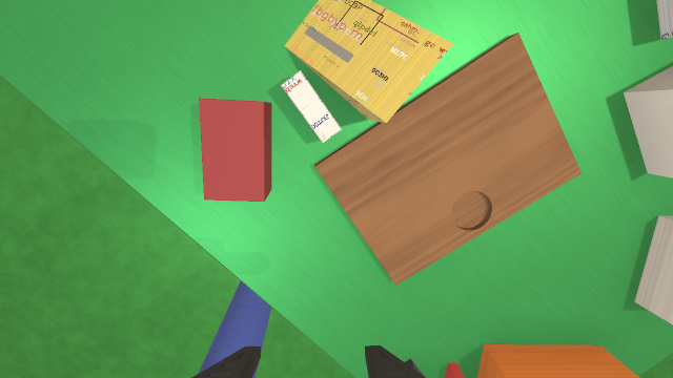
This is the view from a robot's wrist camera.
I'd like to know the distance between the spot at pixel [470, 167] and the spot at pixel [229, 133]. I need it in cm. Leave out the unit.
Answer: 19
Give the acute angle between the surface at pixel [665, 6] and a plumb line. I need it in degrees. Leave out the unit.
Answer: 0
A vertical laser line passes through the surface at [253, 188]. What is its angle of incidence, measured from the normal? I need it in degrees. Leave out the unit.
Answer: 0
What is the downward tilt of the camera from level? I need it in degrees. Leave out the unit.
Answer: 76
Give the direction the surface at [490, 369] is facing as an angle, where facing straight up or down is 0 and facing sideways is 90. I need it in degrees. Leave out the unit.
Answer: 90
